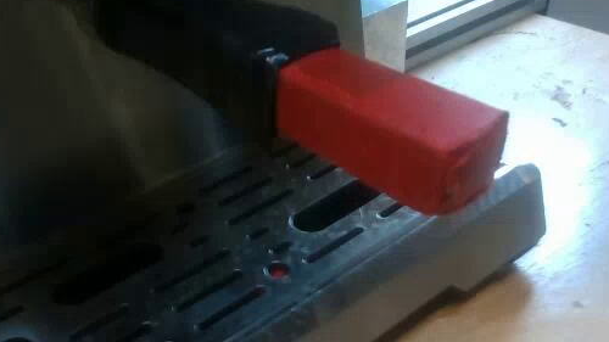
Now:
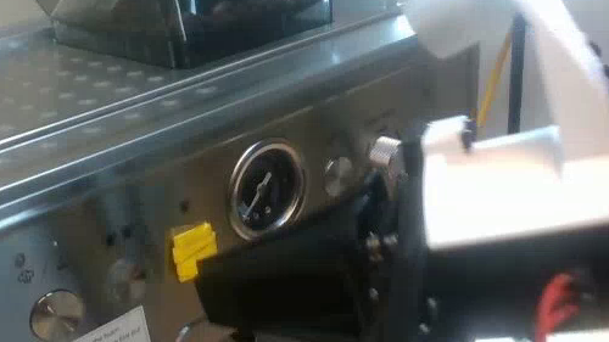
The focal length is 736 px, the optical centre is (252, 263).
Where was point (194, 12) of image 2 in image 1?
out of view
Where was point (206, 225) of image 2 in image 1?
out of view
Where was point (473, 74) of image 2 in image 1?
out of view
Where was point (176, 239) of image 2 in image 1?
out of view
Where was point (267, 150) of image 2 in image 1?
out of view
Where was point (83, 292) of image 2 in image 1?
out of view
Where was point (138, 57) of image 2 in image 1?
out of view
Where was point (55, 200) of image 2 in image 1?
out of view
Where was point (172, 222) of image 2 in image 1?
out of view
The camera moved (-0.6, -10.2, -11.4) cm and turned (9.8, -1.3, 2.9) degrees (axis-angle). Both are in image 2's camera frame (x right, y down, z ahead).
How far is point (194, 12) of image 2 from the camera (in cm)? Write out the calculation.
In image 1: out of view, so can't triangulate
Depth ≈ 34.7 cm
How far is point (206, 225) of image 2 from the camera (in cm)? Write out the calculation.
In image 1: out of view, so can't triangulate
Depth ≈ 28.9 cm
